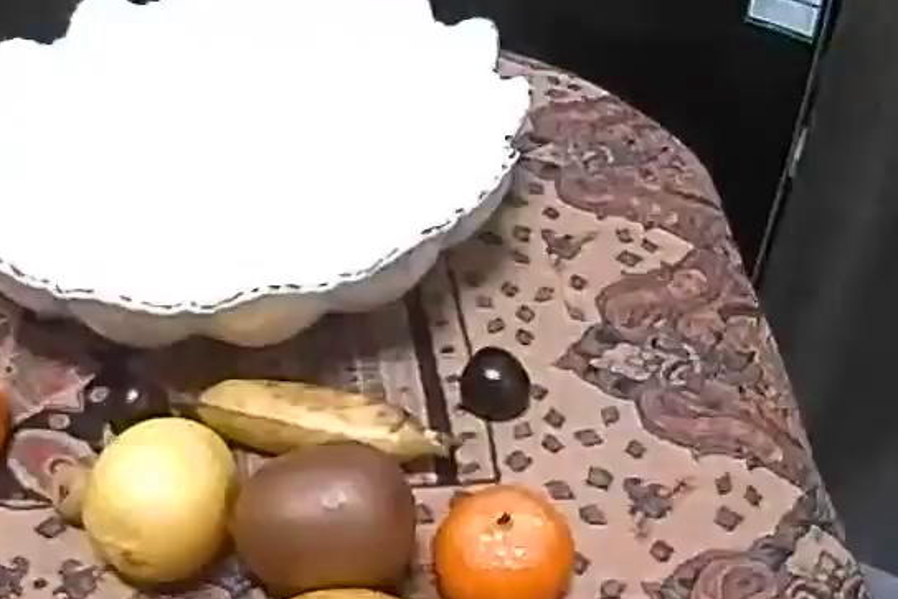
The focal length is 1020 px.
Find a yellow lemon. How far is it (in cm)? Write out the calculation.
Location: (160, 497)
Endpoints: (157, 418), (157, 588)
Span in the image = 588 − 418 = 170 px
Actual span ≈ 5.9 cm
Distance = focal length × actual span / span in the image = 1020 × 5.9 / 170 = 35.4 cm
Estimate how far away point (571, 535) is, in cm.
37.1
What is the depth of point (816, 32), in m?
0.533
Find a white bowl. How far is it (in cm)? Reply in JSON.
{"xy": [226, 149], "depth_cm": 53.1}
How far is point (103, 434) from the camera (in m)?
0.412
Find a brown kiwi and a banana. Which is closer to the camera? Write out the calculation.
Brown kiwi: pixel (326, 520), depth ≈ 32.9 cm
Banana: pixel (312, 416), depth ≈ 38.6 cm
Compare the depths: 32.9 < 38.6
Closer to the camera: brown kiwi
